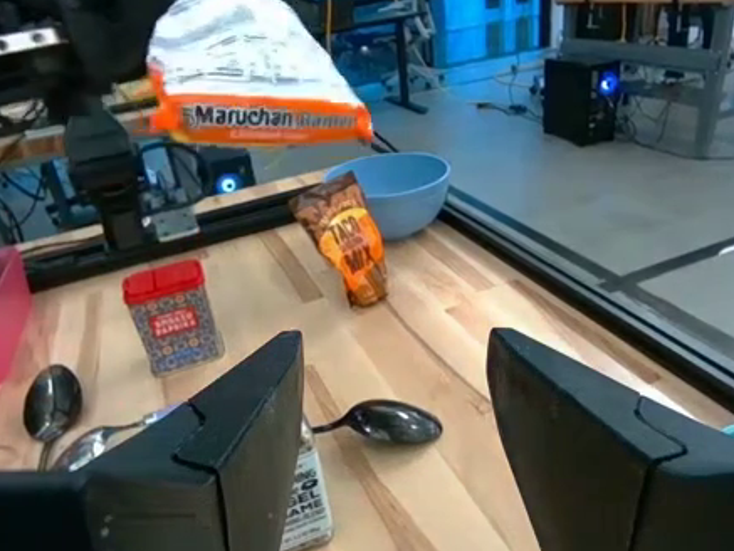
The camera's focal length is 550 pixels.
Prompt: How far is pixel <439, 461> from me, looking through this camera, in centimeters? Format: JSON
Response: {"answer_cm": 36.0}

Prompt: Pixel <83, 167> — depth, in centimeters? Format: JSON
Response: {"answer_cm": 59.3}

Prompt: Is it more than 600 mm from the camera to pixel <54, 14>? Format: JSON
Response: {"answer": false}

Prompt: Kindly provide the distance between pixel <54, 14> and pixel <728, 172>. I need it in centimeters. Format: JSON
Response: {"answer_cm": 330.9}

